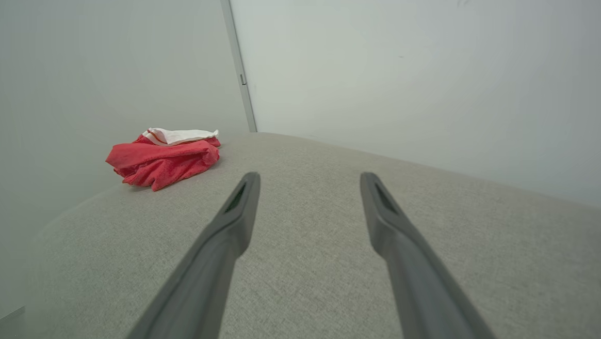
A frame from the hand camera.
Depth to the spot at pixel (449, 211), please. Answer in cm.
30.1 centimetres

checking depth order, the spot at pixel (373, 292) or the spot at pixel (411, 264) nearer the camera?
The spot at pixel (411, 264)

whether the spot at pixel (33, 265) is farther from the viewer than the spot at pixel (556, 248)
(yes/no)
Yes

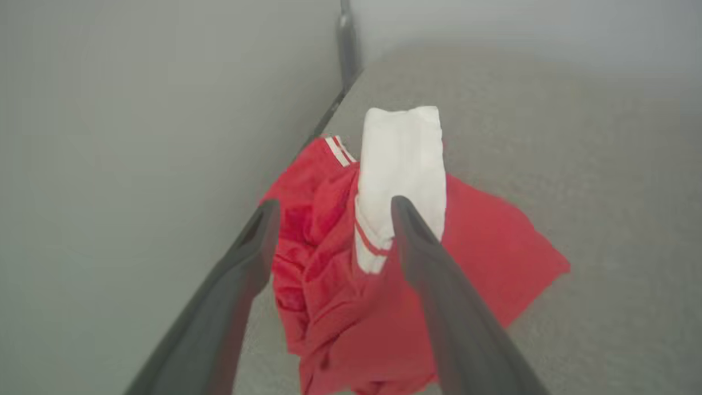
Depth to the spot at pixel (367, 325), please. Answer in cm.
14.1 centimetres

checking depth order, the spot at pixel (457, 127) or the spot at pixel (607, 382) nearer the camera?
The spot at pixel (607, 382)

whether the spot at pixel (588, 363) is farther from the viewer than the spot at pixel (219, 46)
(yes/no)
No

